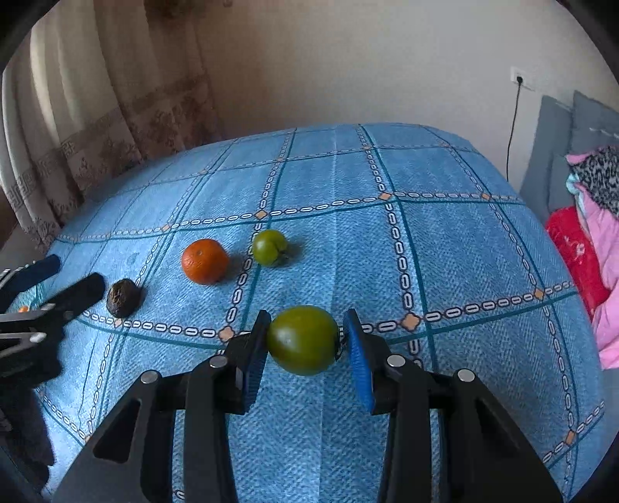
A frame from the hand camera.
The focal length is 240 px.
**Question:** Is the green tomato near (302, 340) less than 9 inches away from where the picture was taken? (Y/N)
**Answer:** Y

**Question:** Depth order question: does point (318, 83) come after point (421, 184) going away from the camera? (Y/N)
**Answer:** Y

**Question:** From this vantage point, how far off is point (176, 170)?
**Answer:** The photo places point (176, 170) at a depth of 14.3 inches.

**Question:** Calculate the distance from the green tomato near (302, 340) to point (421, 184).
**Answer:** Going straight from the green tomato near (302, 340) to point (421, 184) covers 8.4 inches.

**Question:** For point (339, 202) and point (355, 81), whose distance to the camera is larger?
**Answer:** As for point (339, 202) and point (355, 81), the farther away is point (355, 81).

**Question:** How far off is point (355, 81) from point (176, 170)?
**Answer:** The 3D distance between point (176, 170) and point (355, 81) comes to 33.2 inches.

